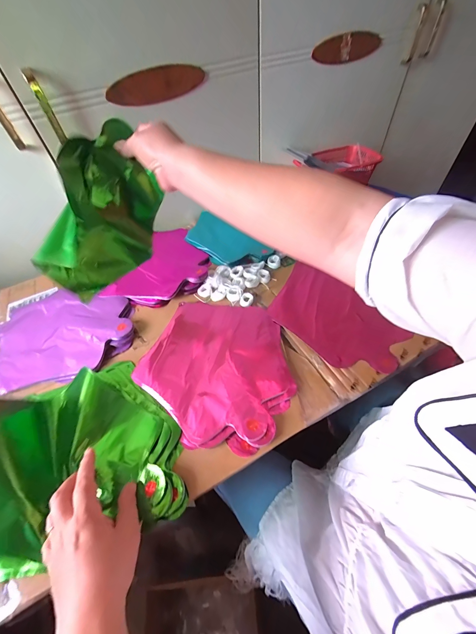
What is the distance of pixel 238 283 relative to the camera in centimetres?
52.6

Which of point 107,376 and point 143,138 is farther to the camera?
point 107,376

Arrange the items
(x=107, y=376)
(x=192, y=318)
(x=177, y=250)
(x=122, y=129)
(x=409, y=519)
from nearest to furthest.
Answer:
(x=409, y=519)
(x=122, y=129)
(x=107, y=376)
(x=192, y=318)
(x=177, y=250)

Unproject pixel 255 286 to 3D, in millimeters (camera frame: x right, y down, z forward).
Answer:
(35, -61, 520)

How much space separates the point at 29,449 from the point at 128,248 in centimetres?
31.3

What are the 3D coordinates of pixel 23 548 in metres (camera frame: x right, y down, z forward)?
(-0.233, 0.253, 0.280)

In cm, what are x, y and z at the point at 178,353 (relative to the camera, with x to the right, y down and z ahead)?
(-9.9, 6.1, 43.2)

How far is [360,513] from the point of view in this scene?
31.2 centimetres

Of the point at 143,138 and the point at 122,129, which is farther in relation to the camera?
the point at 122,129

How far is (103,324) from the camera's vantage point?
1.554ft

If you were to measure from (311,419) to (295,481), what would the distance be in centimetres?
21.1

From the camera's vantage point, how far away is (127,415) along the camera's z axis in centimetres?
37.6

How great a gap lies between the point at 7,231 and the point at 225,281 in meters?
0.553

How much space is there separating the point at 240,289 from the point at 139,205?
224 millimetres

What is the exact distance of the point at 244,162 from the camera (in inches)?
11.39

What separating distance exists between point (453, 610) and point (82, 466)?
0.332 meters

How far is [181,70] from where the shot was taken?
49.1cm

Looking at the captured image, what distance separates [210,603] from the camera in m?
0.656

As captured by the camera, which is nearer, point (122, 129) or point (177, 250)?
point (122, 129)

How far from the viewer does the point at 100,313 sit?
49.3 centimetres

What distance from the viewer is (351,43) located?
653 mm

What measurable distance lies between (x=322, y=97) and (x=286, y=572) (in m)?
1.255

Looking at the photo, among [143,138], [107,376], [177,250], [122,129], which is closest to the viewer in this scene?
[143,138]
